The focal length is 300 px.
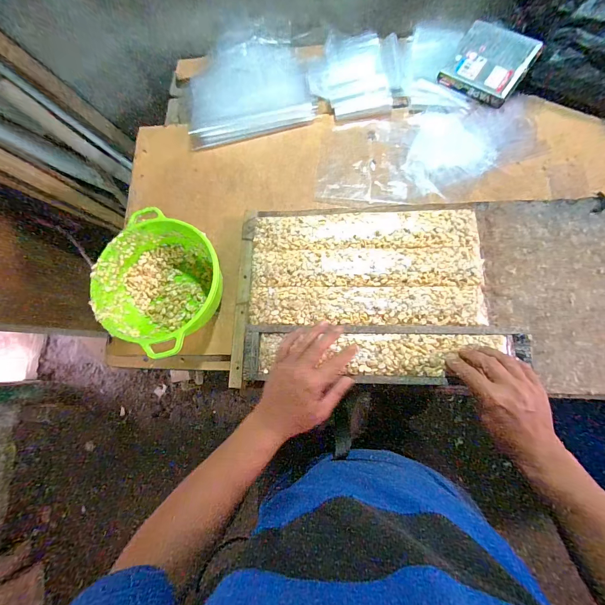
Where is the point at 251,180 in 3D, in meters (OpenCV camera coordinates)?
(-0.109, -0.259, 0.645)

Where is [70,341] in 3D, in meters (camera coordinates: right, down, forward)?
(-1.267, 0.214, 1.657)

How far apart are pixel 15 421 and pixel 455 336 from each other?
193.4cm

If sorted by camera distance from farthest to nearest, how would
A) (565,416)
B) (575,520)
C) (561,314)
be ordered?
(565,416)
(561,314)
(575,520)

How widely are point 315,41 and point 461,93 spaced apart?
361mm

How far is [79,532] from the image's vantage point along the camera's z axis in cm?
137.4

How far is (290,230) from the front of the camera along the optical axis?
52.6 centimetres

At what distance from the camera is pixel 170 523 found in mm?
330

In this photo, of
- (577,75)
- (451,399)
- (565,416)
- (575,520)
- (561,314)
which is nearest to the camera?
(575,520)

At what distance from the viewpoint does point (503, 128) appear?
0.583 m

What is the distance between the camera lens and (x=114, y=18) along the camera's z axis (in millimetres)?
690

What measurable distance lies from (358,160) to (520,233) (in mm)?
326

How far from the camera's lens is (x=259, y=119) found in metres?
0.675

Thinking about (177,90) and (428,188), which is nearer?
(428,188)

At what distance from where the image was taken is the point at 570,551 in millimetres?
322

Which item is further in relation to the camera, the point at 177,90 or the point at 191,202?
the point at 177,90

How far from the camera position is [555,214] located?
519 mm

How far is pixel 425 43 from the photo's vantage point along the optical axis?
64.6 centimetres

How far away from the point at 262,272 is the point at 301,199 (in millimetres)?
204

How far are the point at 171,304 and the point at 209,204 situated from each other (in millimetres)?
223

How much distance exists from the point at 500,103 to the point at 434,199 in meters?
0.225

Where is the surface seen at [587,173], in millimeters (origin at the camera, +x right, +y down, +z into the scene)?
(535, -243, 569)

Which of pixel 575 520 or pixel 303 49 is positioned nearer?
pixel 575 520
